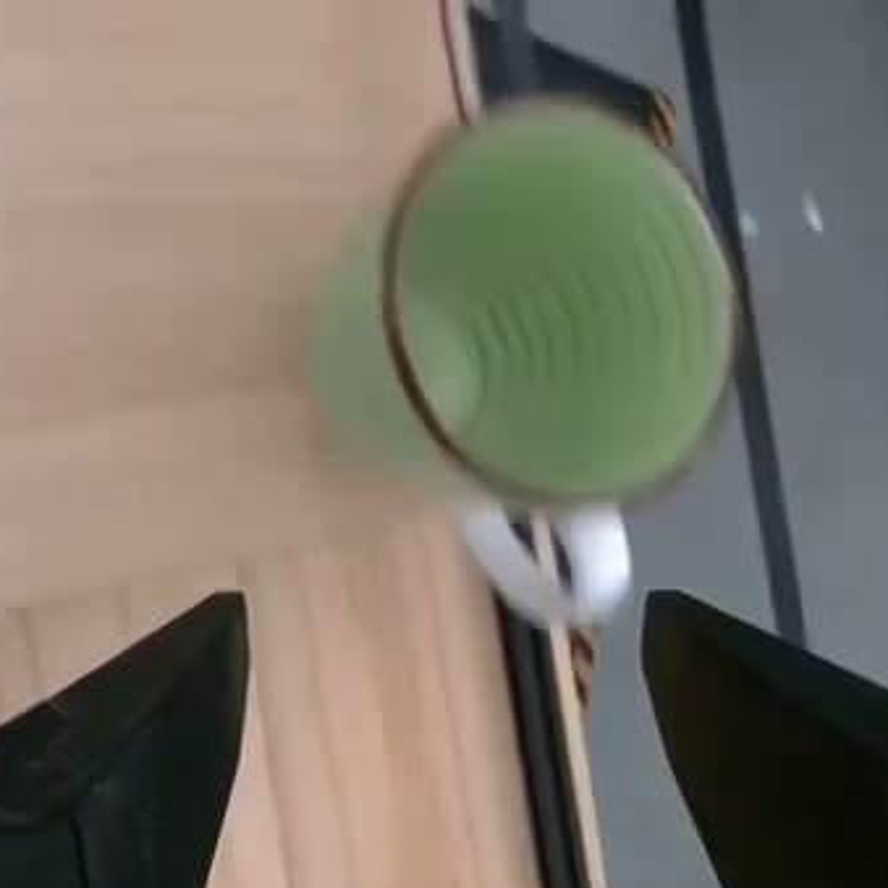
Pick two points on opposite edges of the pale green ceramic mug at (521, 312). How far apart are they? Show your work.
Physical size: about 8.6 cm
Edge pixels: (401, 192), (679, 469)
Size in the image = sqrt((679 - 401)^2 + (469 - 192)^2) = 392 px
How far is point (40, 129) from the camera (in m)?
0.242
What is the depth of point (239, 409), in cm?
25.9
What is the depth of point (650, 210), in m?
0.193
